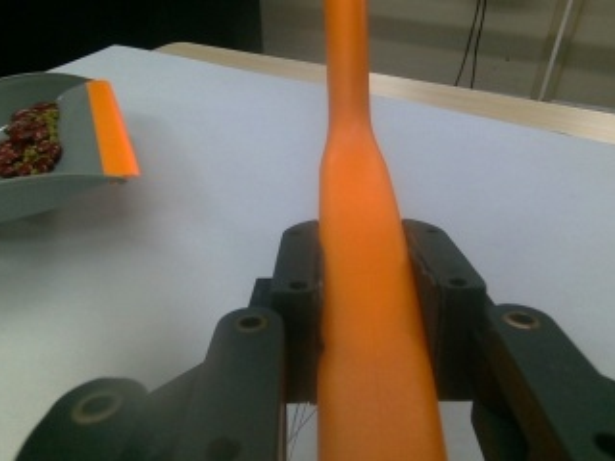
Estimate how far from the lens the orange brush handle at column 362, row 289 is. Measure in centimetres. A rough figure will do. approx. 9 cm
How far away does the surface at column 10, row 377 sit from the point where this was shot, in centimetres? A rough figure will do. approx. 19 cm
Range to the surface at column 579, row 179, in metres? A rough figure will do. approx. 0.27 m
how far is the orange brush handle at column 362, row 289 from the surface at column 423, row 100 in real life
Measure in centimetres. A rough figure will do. approx. 37 cm
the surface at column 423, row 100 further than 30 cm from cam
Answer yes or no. yes
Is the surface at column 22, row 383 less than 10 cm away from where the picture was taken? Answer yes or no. no
